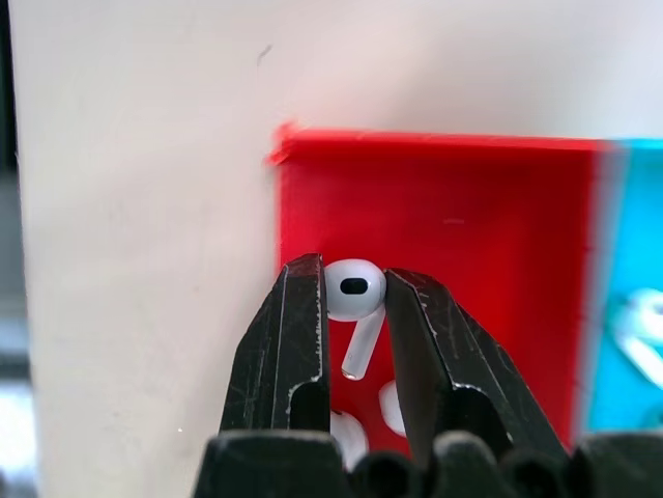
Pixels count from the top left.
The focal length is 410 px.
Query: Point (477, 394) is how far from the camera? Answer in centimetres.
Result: 6.1
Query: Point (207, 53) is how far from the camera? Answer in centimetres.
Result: 10.8
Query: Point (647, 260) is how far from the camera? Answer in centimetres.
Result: 11.5
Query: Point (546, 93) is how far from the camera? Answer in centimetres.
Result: 11.0
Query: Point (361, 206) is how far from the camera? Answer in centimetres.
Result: 11.5
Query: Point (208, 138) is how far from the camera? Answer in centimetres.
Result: 11.1
